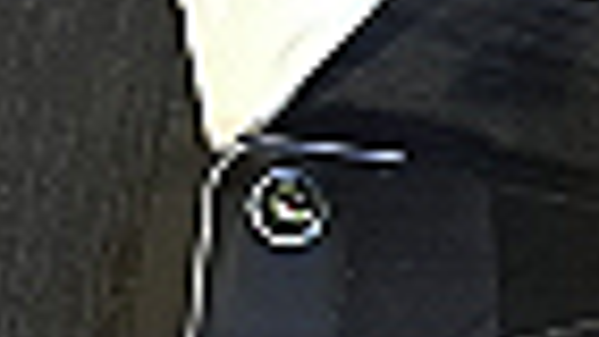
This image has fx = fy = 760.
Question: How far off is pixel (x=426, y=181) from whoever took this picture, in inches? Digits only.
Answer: 22.8

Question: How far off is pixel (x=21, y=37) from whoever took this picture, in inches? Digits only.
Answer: 30.8

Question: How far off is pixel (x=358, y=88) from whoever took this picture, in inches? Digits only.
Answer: 34.8

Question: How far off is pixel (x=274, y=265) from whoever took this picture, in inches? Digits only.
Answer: 20.0

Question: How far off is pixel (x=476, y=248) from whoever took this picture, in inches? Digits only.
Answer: 22.5

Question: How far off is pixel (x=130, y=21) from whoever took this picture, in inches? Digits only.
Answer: 32.2

